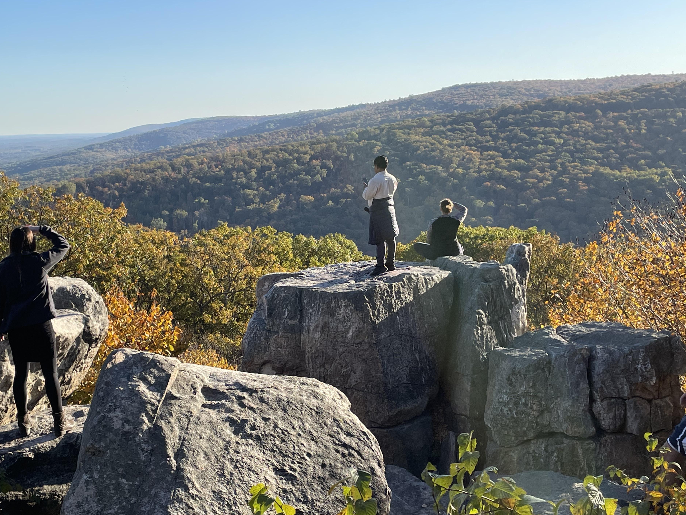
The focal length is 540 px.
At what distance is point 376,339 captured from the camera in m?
9.55

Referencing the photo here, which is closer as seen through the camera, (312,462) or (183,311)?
(312,462)

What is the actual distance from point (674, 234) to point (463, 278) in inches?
159

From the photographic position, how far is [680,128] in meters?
52.1

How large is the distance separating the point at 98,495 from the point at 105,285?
53.4 ft

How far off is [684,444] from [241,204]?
2434 inches

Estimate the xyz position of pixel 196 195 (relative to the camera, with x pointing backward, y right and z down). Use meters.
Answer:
(-70.11, -19.08, -8.13)

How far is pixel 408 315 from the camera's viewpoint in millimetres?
9850

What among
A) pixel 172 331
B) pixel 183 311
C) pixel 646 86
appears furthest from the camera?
pixel 646 86

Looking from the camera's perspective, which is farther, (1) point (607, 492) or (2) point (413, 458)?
(2) point (413, 458)

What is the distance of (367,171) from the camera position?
72129 mm

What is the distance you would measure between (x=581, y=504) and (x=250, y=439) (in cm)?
287

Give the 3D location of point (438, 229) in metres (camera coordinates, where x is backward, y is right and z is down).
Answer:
(-11.69, 2.07, -0.60)

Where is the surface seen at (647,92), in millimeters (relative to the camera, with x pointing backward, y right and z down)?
(-67958, 38361, -20826)

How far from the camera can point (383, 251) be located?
1036 centimetres

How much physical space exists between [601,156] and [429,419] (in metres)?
50.8

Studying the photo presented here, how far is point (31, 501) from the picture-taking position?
6160mm

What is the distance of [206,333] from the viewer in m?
23.4

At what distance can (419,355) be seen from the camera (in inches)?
389

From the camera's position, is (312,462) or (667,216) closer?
(312,462)

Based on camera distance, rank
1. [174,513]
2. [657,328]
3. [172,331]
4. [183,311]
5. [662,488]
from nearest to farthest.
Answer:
[174,513] → [662,488] → [657,328] → [172,331] → [183,311]

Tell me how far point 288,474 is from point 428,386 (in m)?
5.47

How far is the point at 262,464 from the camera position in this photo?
4.89 m
